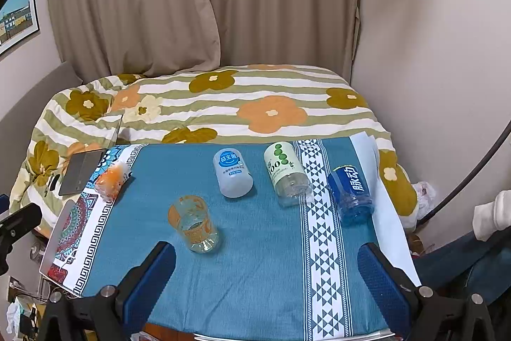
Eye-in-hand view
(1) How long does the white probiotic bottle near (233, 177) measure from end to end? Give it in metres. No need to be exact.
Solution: 0.09 m
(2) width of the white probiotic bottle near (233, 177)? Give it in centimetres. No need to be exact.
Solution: 5 cm
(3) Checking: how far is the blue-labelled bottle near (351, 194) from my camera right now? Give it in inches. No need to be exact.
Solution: 13 in
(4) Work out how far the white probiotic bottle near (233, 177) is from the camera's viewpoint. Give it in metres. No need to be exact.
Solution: 0.36 m
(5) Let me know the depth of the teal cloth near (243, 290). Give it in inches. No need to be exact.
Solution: 11 in
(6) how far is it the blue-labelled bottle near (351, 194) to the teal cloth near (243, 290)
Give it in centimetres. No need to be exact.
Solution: 23 cm
